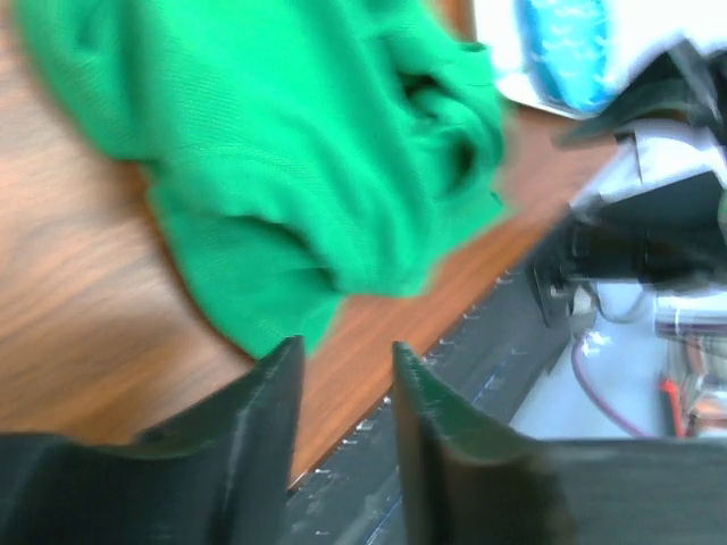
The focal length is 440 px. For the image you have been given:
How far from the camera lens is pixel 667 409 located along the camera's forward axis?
0.732 m

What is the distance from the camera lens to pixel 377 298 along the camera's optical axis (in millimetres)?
274

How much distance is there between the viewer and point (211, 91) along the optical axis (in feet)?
0.455

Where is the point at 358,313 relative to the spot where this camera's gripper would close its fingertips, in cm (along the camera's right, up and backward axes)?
(0.1, 0.2, -11.4)

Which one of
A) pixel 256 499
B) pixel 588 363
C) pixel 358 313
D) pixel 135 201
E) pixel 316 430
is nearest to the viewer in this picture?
pixel 256 499

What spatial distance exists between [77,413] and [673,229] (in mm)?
323

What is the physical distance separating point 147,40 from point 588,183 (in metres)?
0.517

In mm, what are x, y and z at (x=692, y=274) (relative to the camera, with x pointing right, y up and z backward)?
(266, 2, -363)

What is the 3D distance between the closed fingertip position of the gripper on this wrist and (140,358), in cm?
9.0

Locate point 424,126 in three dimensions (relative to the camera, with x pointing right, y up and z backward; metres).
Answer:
(0.029, 0.080, -0.237)

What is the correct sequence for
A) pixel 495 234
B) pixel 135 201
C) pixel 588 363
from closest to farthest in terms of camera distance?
pixel 135 201 < pixel 495 234 < pixel 588 363

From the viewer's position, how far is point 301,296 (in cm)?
19.9

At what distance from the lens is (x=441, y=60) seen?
9.04 inches

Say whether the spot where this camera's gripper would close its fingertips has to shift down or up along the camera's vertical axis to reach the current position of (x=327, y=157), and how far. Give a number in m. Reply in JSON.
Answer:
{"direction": "up", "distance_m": 0.071}

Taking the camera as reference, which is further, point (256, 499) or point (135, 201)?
point (135, 201)

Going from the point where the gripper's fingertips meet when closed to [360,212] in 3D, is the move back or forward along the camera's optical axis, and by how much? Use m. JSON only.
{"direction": "forward", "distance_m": 0.038}

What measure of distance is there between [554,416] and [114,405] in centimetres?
39.5

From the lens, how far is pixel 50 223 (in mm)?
157

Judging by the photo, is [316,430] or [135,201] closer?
[135,201]

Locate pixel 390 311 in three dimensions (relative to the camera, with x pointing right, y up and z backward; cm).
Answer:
(1.2, -2.2, -28.1)

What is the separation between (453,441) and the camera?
6.9 cm

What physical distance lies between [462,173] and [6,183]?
20.1cm

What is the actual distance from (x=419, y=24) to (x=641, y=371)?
616mm

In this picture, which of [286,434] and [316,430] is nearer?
[286,434]

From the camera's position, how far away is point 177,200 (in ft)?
0.507

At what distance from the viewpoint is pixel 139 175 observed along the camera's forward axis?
17.8 cm

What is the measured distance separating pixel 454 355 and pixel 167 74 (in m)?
0.258
